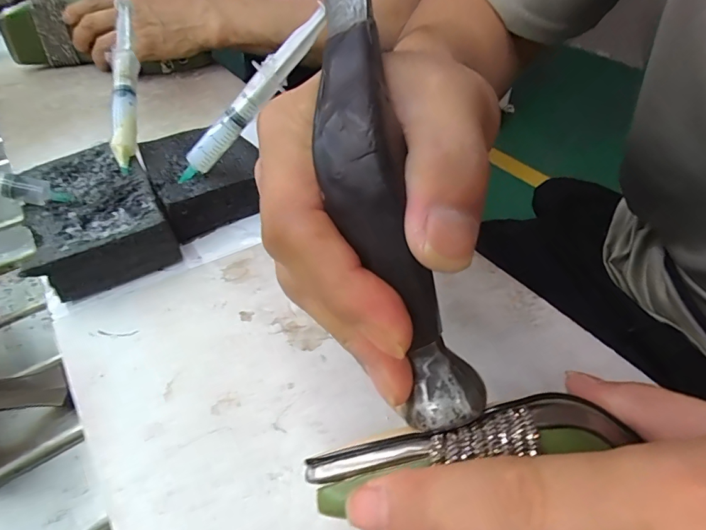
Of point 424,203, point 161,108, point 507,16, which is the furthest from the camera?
point 161,108

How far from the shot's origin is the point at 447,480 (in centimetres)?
11.7

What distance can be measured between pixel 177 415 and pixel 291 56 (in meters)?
0.222

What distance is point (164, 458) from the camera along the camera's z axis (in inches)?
7.89

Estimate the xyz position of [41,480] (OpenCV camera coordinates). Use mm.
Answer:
(-179, 123, 246)

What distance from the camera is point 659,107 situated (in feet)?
0.872

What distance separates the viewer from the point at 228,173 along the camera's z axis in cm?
31.0

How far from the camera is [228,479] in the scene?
0.636 feet

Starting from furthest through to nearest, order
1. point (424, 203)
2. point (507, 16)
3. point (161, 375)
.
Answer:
point (507, 16)
point (161, 375)
point (424, 203)

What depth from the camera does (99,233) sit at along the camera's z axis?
10.56 inches

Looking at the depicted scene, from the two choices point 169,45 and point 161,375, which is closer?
point 161,375

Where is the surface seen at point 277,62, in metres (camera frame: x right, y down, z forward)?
(-0.049, -0.130, 0.276)

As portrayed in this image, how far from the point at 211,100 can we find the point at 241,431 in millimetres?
388

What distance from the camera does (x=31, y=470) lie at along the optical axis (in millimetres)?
251

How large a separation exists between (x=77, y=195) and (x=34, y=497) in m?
0.188

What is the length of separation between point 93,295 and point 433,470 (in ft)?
0.789

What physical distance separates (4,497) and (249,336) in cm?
16.2

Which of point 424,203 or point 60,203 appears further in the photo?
point 60,203

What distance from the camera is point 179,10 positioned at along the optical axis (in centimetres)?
49.9

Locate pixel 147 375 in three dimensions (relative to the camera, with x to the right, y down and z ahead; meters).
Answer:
(-0.111, 0.060, 0.232)

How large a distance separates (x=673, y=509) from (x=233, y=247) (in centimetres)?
26.7

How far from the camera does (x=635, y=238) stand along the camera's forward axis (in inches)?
16.55

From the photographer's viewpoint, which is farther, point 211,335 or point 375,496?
point 211,335
